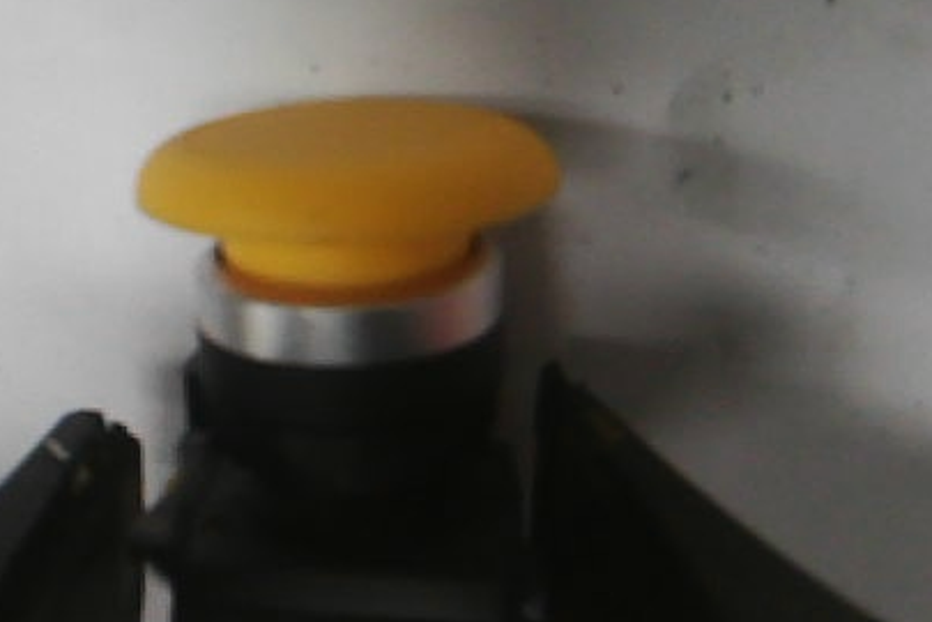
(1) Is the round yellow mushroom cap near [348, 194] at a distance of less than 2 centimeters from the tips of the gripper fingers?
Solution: no
